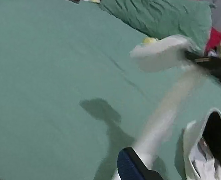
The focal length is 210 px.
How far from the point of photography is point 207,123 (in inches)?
18.43

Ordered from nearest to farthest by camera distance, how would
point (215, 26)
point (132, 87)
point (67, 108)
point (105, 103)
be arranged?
point (67, 108) < point (105, 103) < point (132, 87) < point (215, 26)

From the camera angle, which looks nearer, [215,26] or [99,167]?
[99,167]

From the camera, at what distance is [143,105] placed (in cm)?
47.5

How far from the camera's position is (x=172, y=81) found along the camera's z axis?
0.684 metres

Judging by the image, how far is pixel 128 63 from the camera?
0.607m

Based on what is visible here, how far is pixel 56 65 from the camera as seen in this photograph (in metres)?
0.419

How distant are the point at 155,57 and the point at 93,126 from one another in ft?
0.505

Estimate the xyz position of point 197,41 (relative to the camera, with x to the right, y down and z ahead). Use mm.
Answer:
(454, -235, 960)

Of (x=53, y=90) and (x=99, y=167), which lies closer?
(x=99, y=167)

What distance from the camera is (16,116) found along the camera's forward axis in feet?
0.899

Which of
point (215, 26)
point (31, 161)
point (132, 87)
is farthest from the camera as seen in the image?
point (215, 26)

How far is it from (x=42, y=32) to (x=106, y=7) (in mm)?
586

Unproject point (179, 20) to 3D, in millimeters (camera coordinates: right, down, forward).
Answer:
(359, -333, 948)

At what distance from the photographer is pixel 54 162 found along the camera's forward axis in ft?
0.841

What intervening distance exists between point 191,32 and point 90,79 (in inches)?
28.83

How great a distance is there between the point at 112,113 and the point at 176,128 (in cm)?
18.6

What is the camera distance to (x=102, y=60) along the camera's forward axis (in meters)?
0.537

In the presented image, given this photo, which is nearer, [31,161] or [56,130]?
[31,161]

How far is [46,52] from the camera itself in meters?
0.437

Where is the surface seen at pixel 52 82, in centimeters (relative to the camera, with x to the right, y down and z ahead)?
(-10.7, -1.4, 37.2)

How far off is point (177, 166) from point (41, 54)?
1.207ft

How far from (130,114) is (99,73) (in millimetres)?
122
